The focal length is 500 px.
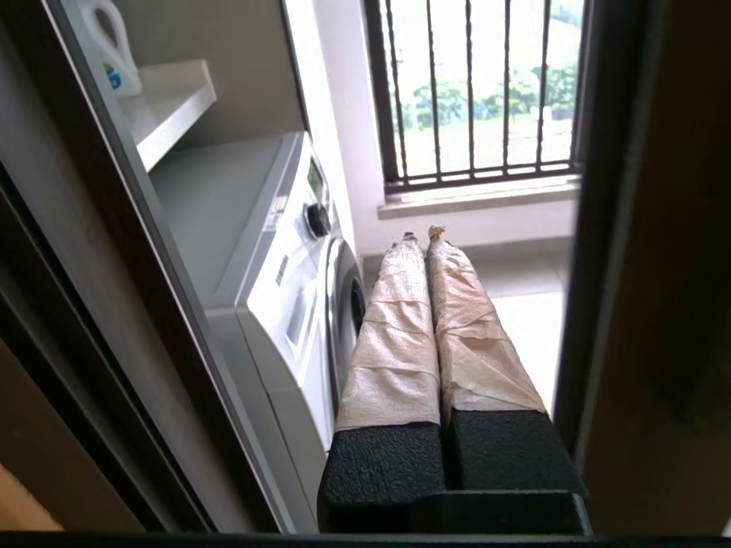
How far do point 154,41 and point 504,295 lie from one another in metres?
1.36

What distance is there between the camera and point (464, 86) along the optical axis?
169.9 cm

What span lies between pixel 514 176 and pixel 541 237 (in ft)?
0.86

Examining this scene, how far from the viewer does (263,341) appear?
0.57 metres

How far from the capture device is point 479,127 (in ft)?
5.85

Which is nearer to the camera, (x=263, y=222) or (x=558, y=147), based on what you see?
(x=263, y=222)

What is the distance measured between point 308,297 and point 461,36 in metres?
1.26

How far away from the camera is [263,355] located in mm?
587

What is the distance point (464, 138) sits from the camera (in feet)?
5.93

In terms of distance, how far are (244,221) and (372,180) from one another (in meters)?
1.13

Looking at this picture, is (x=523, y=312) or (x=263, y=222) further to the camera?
(x=523, y=312)

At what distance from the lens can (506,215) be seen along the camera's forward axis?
1.85m

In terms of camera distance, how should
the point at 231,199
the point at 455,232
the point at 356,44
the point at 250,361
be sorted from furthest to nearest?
the point at 455,232 > the point at 356,44 > the point at 231,199 > the point at 250,361

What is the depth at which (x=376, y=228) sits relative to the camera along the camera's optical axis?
190.6cm

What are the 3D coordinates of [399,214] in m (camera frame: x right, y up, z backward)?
(0.130, 0.226, -1.870)

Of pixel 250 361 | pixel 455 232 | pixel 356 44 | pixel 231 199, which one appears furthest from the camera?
pixel 455 232

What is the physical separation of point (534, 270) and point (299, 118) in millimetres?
1195

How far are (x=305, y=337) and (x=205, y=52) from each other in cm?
66.6

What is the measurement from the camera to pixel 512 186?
6.130 feet

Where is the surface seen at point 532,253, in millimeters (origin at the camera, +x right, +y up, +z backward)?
(661, 80, -1927)

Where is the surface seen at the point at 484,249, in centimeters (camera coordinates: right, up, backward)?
(47.1, 9.8, -193.3)

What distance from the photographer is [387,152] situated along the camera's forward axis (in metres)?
1.85

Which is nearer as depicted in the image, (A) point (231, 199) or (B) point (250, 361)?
(B) point (250, 361)
